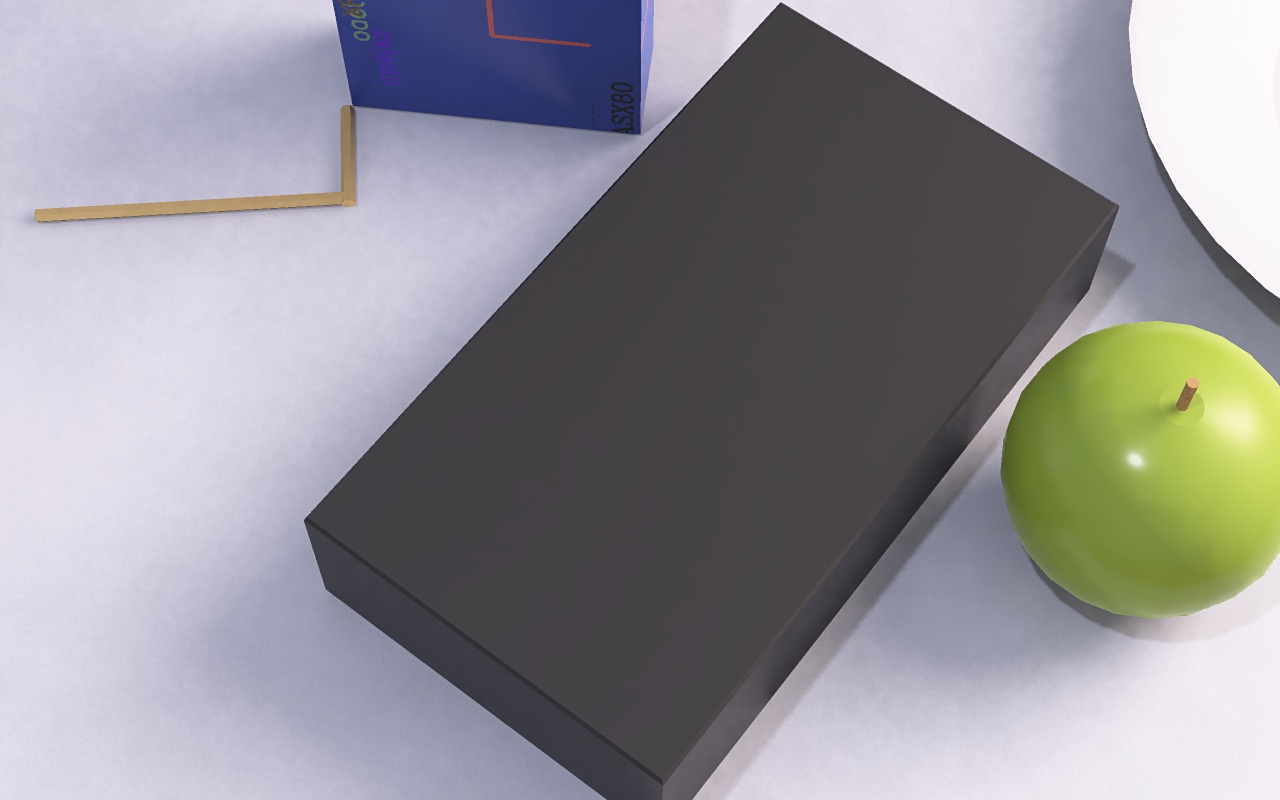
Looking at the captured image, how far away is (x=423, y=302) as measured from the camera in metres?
0.53

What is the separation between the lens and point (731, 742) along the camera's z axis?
47.4 cm

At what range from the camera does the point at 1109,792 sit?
18.74 inches

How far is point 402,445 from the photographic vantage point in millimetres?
471

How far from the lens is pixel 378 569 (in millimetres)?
457

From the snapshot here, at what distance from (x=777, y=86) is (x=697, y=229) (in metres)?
0.04

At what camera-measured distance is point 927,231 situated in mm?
496

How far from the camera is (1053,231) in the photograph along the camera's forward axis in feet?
1.63

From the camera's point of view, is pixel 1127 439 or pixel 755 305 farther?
pixel 755 305

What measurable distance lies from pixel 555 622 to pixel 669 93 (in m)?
0.17

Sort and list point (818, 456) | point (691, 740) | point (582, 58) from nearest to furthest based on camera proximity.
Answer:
1. point (691, 740)
2. point (818, 456)
3. point (582, 58)

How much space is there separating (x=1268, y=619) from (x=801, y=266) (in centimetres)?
13.3

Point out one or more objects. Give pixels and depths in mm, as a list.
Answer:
- hex key (230, 203): 542 mm

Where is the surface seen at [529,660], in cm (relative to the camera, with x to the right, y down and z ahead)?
(-2.3, 5.3, 44.8)

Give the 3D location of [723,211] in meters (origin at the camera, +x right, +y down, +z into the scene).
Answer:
(0.019, -0.043, 0.498)

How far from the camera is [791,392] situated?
47.7cm

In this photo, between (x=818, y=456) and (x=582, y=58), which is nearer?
(x=818, y=456)

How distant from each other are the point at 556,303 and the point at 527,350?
1.3cm
